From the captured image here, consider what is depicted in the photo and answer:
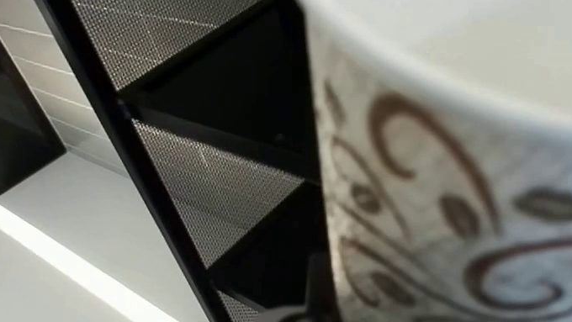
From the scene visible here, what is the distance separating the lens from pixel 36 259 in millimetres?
1611

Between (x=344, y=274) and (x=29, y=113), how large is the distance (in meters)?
1.996

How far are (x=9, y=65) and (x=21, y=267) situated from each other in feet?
2.006

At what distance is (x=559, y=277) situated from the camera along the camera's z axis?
0.261 feet

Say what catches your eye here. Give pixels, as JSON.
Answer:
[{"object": "cup", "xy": [534, 240]}]

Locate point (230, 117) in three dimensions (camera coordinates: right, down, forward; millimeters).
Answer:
(-52, -42, 611)

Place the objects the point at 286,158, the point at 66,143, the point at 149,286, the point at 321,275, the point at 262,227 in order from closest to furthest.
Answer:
the point at 321,275 → the point at 286,158 → the point at 262,227 → the point at 149,286 → the point at 66,143

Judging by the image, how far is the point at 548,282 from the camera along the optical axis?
81mm

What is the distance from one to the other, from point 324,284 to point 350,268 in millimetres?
37

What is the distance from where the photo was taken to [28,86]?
6.259 ft

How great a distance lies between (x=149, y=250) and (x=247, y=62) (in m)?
0.921

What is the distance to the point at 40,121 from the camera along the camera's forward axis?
1965 mm

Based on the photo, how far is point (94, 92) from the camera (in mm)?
677

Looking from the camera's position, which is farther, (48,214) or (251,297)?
(48,214)

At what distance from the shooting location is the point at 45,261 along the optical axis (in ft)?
5.227

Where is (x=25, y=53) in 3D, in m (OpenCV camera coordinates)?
(-0.699, -0.287, 1.762)

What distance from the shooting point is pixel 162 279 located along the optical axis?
4.642ft

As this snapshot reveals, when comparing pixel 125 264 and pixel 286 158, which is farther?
pixel 125 264
